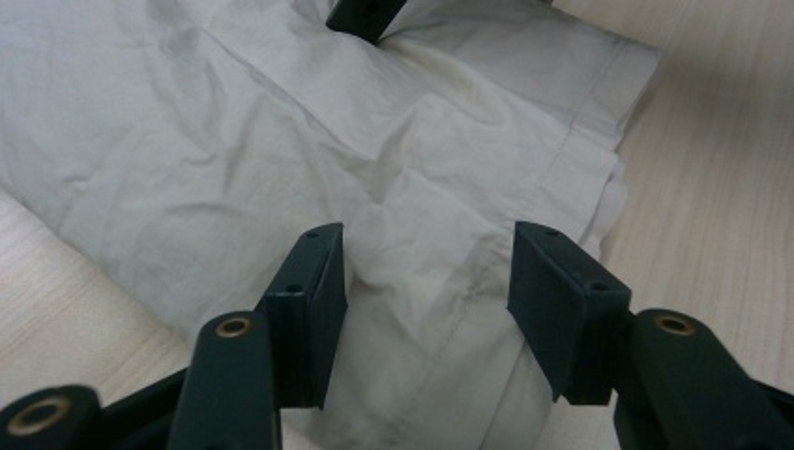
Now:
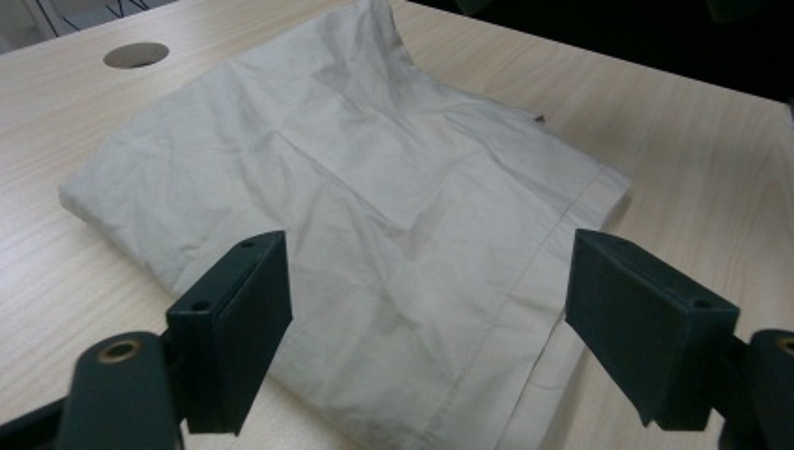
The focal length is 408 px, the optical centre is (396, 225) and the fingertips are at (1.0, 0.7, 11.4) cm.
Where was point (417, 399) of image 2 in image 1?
[383, 376]
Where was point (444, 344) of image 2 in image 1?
[418, 310]
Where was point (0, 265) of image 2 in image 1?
out of view
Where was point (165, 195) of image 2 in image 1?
[43, 106]
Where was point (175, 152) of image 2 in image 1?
[56, 47]
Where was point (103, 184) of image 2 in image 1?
out of view
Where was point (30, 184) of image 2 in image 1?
out of view
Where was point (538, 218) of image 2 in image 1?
[540, 137]
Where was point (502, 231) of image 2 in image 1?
[494, 161]
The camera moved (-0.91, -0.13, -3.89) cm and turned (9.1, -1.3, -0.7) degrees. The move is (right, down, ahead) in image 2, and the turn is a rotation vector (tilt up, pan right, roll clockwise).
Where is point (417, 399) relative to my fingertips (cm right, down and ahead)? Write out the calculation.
Match in image 1: (383, 376)
Lens distortion: small
Without the rotation = (383, 376) rotated by (-9.1, 1.3, 0.7) degrees = (389, 455)
Disparity in y = 455 - 399 = 56 px
Pixels from centre = 455 - 225 = 230 px
Depth = (focal length * move down - pixels from centre * move ahead) / disparity = (408 * (-0.13) - 230 * (-3.89)) / 56 = (-53.04 - (-894.7)) / 56 = 841.66 / 56 = 15.0 cm
Right of the camera = (x - centre x) * depth / focal length = (417 - 396) * 15.0 / 408 = 0.8 cm
Down from the camera = (y - centre y) * depth / focal length = (399 - 225) * 15.0 / 408 = 6.4 cm
Offset = (right, down, depth) - fingertips = (0.8, 6.4, 15.0) - (1.0, 0.7, 11.4) = (-0.2, 5.7, 3.6) cm
Is that point where the fingertips would close? no
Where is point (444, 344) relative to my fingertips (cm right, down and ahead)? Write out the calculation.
Match in image 1: (418, 310)
Lens distortion: small
Without the rotation = (418, 310) rotated by (-9.1, 1.3, 0.7) degrees = (427, 381)
Disparity in y = 381 - 344 = 37 px
Pixels from centre = 381 - 225 = 156 px
Depth = (focal length * move down - pixels from centre * move ahead) / disparity = (408 * (-0.13) - 156 * (-3.89)) / 37 = (-53.04 - (-606.84)) / 37 = 553.8 / 37 = 15.0 cm
Right of the camera = (x - centre x) * depth / focal length = (444 - 396) * 15.0 / 408 = 1.8 cm
Down from the camera = (y - centre y) * depth / focal length = (344 - 225) * 15.0 / 408 = 4.4 cm
Offset = (right, down, depth) - fingertips = (1.8, 4.4, 15.0) - (1.0, 0.7, 11.4) = (0.8, 3.7, 3.6) cm
Is that point where the fingertips would close? no
